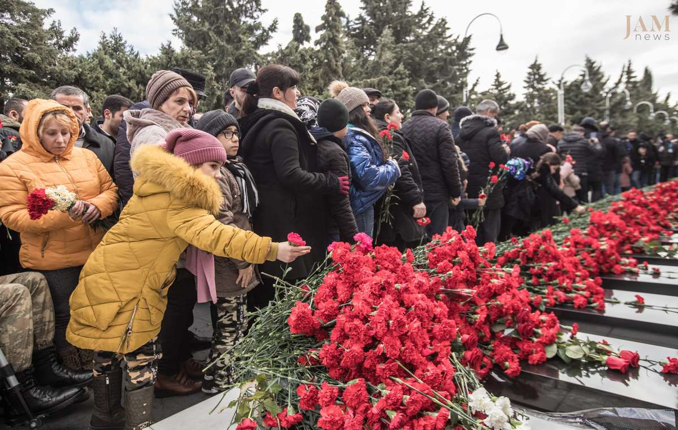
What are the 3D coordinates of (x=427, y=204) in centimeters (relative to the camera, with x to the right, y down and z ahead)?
(98, -11, 453)

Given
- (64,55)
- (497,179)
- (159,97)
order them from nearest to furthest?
(159,97), (497,179), (64,55)

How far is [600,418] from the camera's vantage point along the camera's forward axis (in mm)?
1870

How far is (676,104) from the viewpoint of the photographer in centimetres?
3956

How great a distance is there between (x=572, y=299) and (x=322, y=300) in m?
2.41

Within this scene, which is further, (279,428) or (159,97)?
(159,97)

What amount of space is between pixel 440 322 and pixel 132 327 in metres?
1.52

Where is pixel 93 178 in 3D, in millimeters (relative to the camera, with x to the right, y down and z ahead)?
(-1654, -249, 2781)

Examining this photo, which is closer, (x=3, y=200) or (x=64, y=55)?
(x=3, y=200)

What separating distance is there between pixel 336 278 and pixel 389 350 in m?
0.43

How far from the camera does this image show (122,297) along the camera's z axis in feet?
6.76

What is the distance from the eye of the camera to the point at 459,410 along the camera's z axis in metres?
1.41

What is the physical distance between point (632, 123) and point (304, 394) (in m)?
42.5

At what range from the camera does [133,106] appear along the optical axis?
11.6 feet

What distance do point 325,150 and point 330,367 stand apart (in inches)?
73.3

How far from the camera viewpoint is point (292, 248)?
6.21 ft

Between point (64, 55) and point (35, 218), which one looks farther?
point (64, 55)

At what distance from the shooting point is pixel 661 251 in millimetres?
4324

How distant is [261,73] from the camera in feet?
9.66

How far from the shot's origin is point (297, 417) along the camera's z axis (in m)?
1.38

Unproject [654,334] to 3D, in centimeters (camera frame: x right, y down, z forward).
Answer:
(211, 80, 276)

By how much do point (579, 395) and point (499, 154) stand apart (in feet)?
12.2

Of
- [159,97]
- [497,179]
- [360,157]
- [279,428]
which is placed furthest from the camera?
[497,179]
